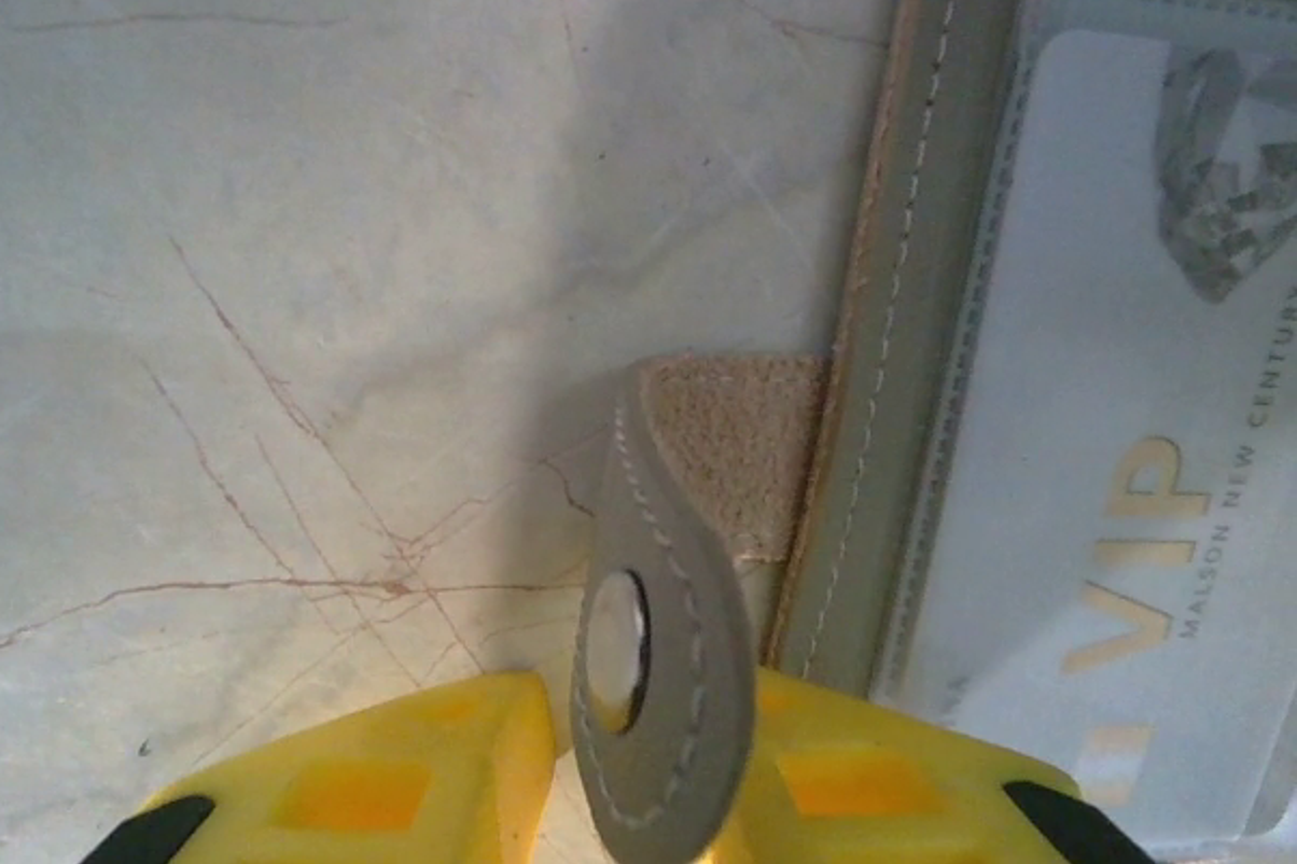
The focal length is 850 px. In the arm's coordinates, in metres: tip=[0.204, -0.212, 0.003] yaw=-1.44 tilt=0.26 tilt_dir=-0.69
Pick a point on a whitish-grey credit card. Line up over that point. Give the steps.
Whitish-grey credit card: at (1097, 602)
Going straight down, the gripper lands at: (602, 700)
Offset right in the image ≈ 0.055 m
Offset up in the image ≈ 0.010 m
Image right, in the arm's axes = (cos(yaw), sin(yaw)) = (cos(-1.44), sin(-1.44)) = (0.130, -0.991)
Image up, in the arm's axes = (-sin(yaw), cos(yaw)) = (0.991, 0.130)
Move = offset right · image right + offset up · image up = 0.055 · (0.130, -0.991) + 0.010 · (0.991, 0.130) = (0.017, -0.053) m
Goal = tip + move = (0.204, -0.212) + (0.017, -0.053) = (0.221, -0.265) m
Length of the move = √(0.017² + (-0.053)²) = 0.056 m
Lined up before moving (within 0.02 m)? 0.056 ≥ 0.02, so no
